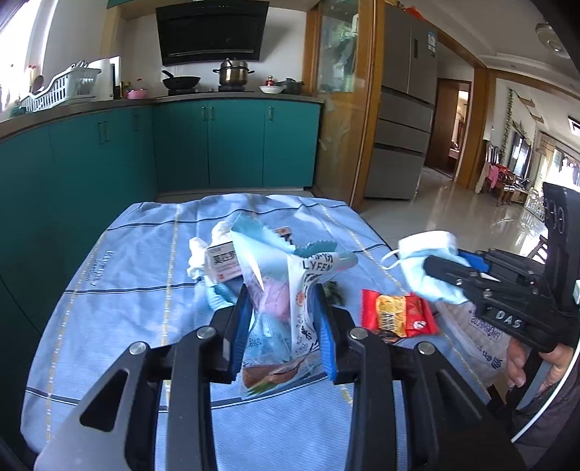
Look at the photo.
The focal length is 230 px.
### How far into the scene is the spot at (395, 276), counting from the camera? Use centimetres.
Close to 32.3 cm.

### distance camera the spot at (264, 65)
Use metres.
Depth: 1.659 m.

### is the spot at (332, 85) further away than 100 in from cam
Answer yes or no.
no

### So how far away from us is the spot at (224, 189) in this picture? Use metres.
Estimated at 1.719 m.

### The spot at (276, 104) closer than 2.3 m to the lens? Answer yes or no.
yes

